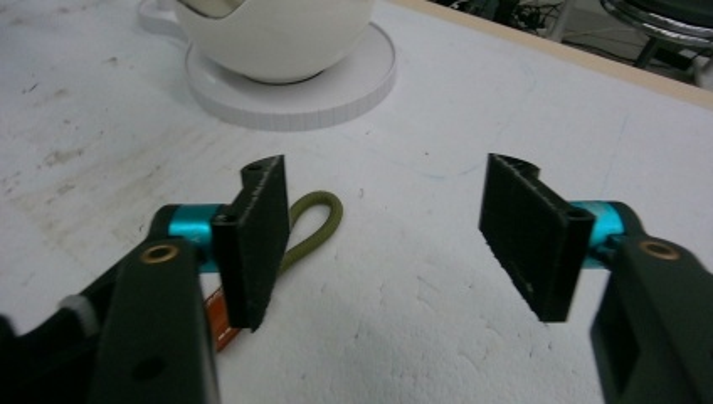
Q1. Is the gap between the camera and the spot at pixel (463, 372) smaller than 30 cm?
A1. yes

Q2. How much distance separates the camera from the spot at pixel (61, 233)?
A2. 19.4 cm

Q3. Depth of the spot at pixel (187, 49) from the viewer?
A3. 31.7 cm

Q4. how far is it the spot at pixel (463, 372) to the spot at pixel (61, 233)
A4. 21.4 cm

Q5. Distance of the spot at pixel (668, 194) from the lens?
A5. 22.5 cm

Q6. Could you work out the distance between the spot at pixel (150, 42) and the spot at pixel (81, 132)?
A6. 12.2 cm

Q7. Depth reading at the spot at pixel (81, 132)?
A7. 24.4 cm

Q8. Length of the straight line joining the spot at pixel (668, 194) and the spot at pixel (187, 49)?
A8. 37.5 cm

